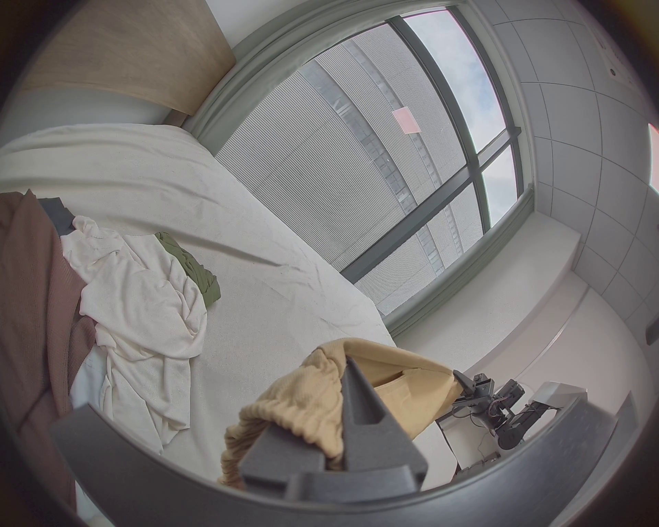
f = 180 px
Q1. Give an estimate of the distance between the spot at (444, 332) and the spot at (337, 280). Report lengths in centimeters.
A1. 144.6 cm

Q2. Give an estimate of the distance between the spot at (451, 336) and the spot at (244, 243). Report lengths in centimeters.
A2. 207.5 cm

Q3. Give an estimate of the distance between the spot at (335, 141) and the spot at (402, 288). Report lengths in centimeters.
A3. 148.3 cm

